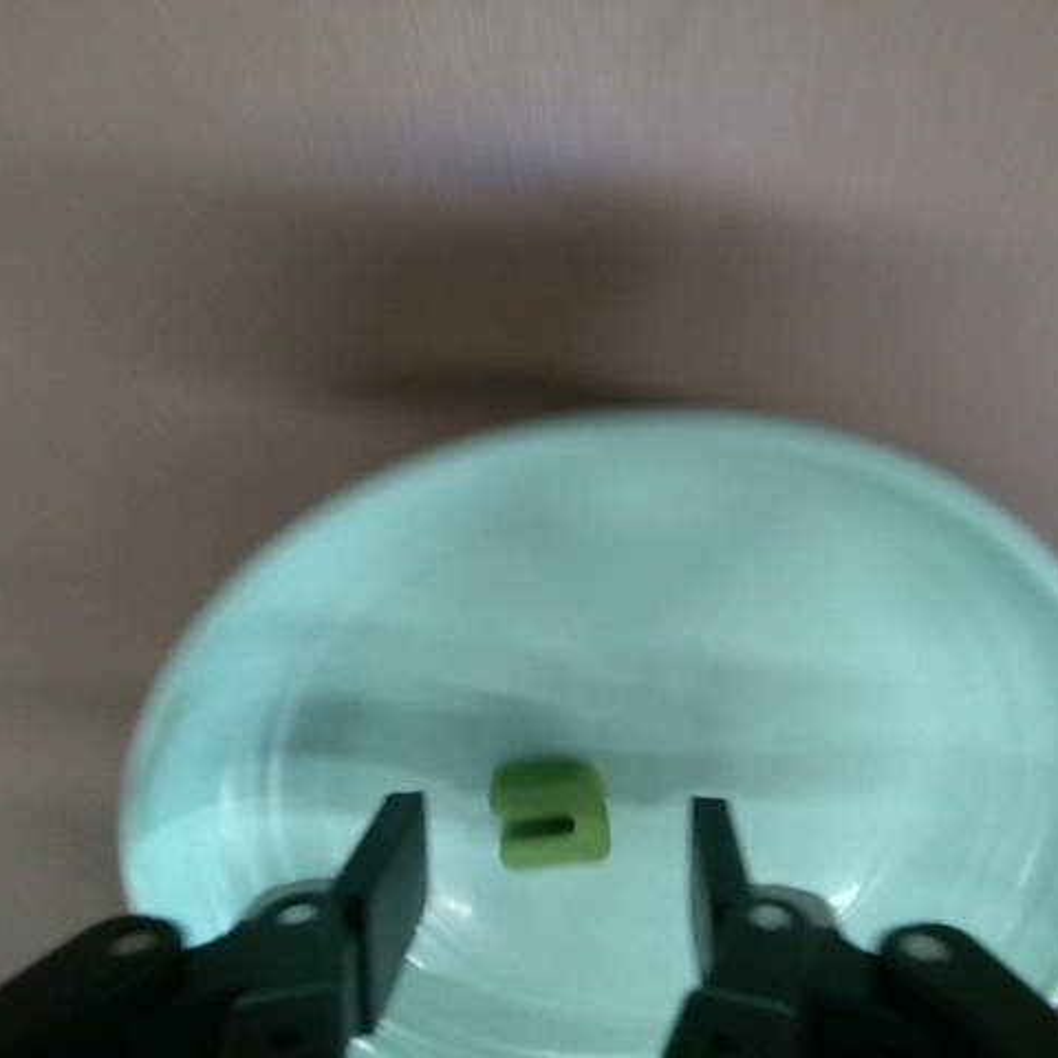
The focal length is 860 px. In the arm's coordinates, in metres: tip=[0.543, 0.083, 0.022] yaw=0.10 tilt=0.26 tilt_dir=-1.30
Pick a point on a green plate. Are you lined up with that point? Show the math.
Green plate: at (635, 640)
Where the gripper would land: (562, 784)
Offset right in the image: about 0.016 m
Offset up in the image: about 0.032 m
Image right, in the arm's axes = (cos(yaw), sin(yaw)) = (cos(0.10), sin(0.10)) = (0.995, 0.100)
Image up, in the arm's axes = (-sin(yaw), cos(yaw)) = (-0.100, 0.995)
Move = offset right * image right + offset up * image up = 0.016 * (0.995, 0.100) + 0.032 * (-0.100, 0.995) = (0.013, 0.033) m
Target = tip + move = (0.543, 0.083) + (0.013, 0.033) = (0.556, 0.116) m
Distance to move = sqrt(0.013^2 + 0.033^2) = 0.035 m
Lined up (within 0.02 m)? 0.035 >= 0.02, so no
